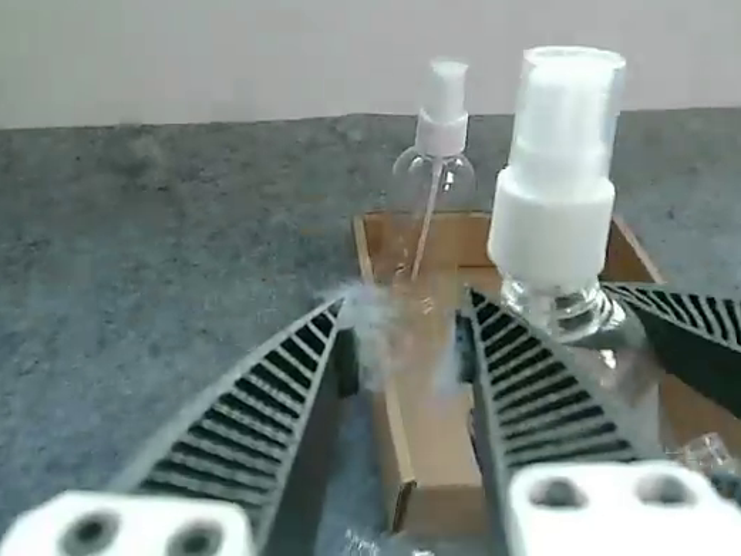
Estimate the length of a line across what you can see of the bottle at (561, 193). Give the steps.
True size ≈ 2.2 cm
Opposite edges: (495, 193), (613, 194)
Size in the image = √((613 − 495)² + (194 − 193)²) = 118 px
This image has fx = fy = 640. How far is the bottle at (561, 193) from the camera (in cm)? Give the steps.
Depth = focal length × true size ÷ size in the image = 640 × 2.2 ÷ 118 = 11.9 cm
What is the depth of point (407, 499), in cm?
23.4
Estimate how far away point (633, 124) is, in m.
0.55
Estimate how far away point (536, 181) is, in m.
0.12
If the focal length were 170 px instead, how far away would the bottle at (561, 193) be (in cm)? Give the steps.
Depth = focal length × true size ÷ size in the image = 170 × 2.2 ÷ 118 = 3.2 cm
